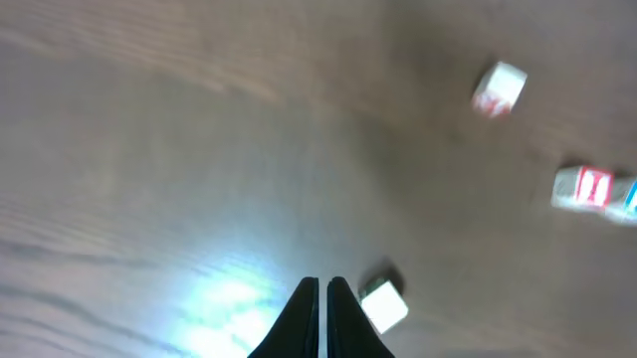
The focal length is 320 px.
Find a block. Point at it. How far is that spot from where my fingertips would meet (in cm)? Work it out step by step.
Where the fingertips would meet: pixel (317, 293), depth ≈ 9.5 cm
Block: pixel (501, 86), depth ≈ 29.1 cm
Ahead = object depth − fingertip depth = 29.1 − 9.5 = 19.6 cm
Right of the fingertips ≈ 16.4 cm
Down from the fingertips ≈ -11.9 cm
Distance = √(ahead² + right² + down²) = √(19.6² + 16.4² + (-11.9)²) = 28.2 cm
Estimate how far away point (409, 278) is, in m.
0.304
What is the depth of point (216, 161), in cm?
31.2
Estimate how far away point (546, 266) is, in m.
0.306
